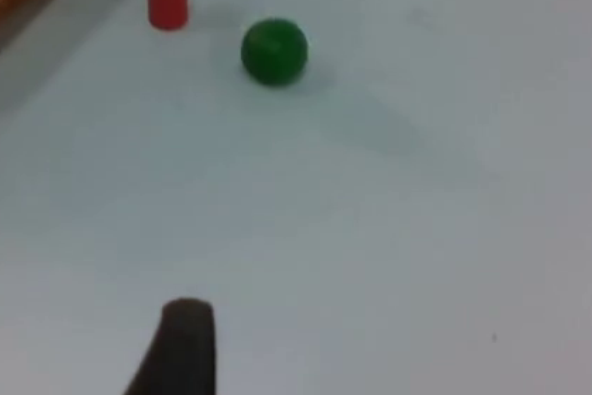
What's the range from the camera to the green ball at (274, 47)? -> It's about 55.9 cm away.
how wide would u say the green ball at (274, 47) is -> That'd be about 4.4 cm.
